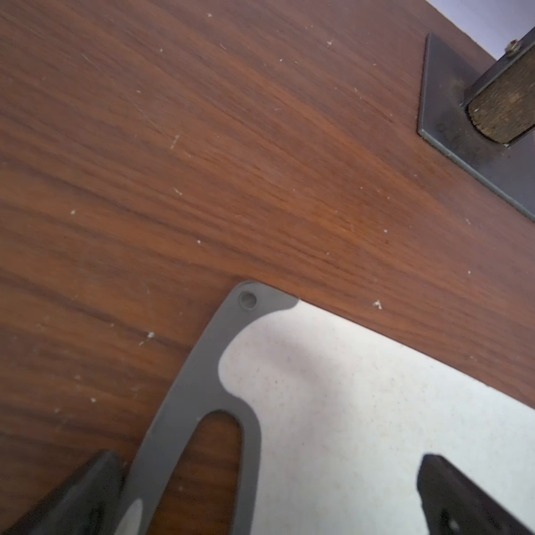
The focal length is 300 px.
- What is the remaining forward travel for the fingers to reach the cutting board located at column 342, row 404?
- Estimated 1.2 inches.
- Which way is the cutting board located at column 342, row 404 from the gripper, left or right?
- The cutting board located at column 342, row 404? right.
